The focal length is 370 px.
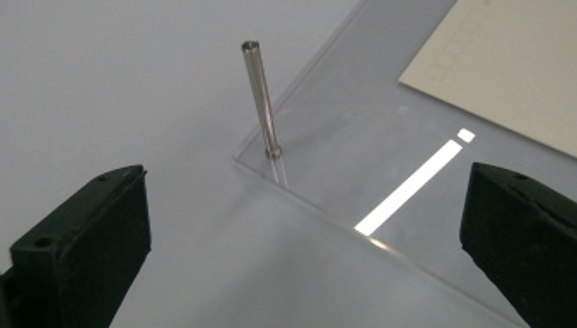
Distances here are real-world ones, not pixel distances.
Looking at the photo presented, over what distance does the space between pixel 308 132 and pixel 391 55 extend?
6.7 centimetres

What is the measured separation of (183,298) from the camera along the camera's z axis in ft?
0.497

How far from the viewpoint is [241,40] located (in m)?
0.223

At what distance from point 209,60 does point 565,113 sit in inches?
7.25

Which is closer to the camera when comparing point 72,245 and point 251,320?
point 72,245

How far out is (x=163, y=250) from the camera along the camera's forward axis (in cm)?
16.2

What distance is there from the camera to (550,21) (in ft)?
0.683

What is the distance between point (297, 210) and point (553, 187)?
108mm

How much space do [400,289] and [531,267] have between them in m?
0.075

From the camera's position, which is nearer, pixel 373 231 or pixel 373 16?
pixel 373 231

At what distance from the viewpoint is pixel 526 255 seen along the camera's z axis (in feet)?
0.257

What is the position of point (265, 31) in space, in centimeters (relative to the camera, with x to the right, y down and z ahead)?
(-1.5, -8.1, 22.5)

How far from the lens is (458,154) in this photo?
0.173 metres

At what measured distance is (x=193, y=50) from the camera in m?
0.223

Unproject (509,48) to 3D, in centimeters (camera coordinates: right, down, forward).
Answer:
(11.6, -6.1, 20.1)

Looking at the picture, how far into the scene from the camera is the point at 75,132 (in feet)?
0.655

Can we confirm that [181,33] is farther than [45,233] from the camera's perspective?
Yes
